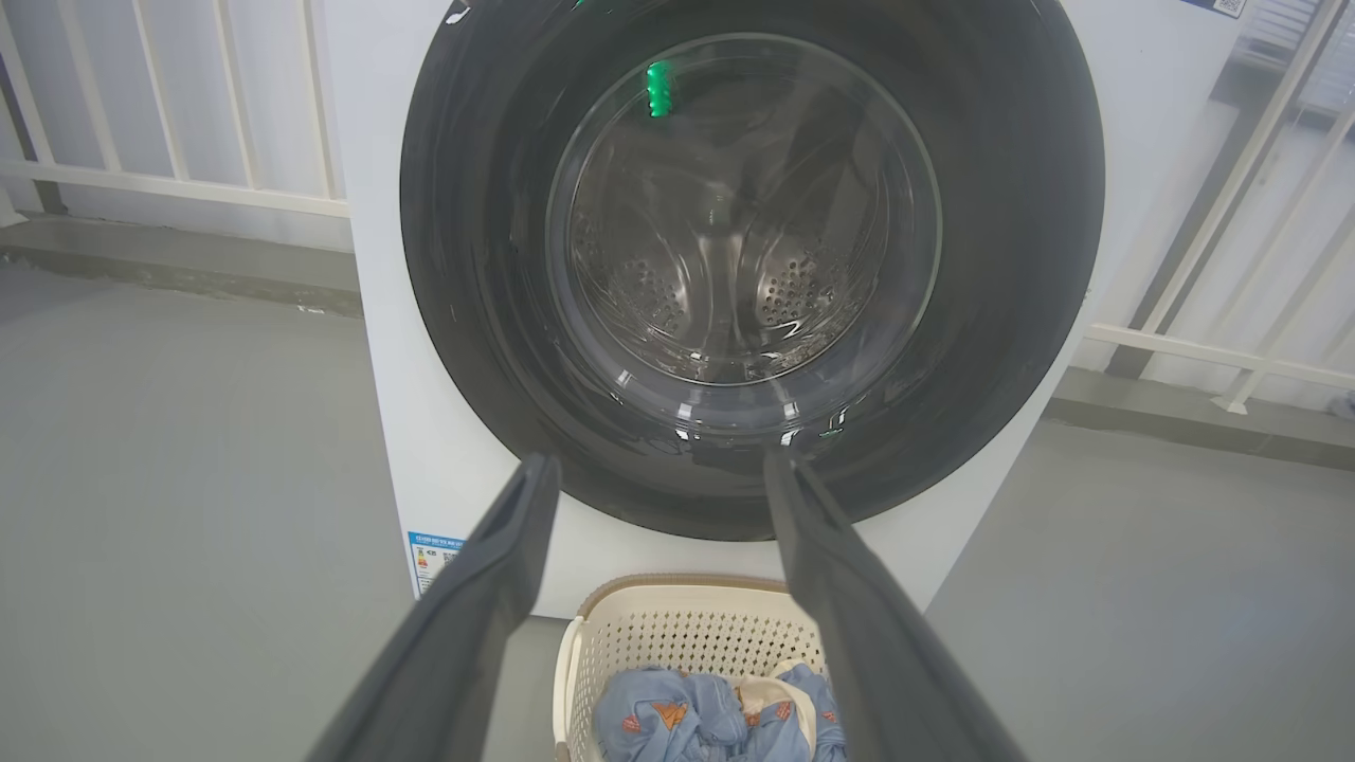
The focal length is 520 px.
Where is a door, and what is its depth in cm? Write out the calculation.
Position in the image: (1017, 213)
Edges: (410, 270), (1090, 270)
Size in pixels = 1090 − 410 = 680 px
Real size ≈ 45.8 cm
Distance from the camera = focal length × real size ÷ size in pixels = 520 × 45.8 ÷ 680 = 35.0 cm
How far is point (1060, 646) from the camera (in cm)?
66.7
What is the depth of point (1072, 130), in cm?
29.5
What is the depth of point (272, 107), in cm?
102.6
